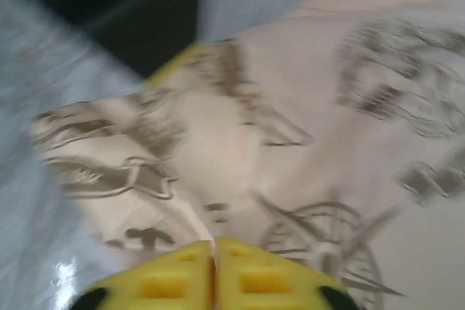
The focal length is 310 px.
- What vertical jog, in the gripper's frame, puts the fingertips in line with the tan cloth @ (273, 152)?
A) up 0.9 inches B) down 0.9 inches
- B)
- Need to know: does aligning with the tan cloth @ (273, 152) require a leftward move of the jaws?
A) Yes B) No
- B)
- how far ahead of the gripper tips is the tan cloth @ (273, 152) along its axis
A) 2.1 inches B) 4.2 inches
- B)
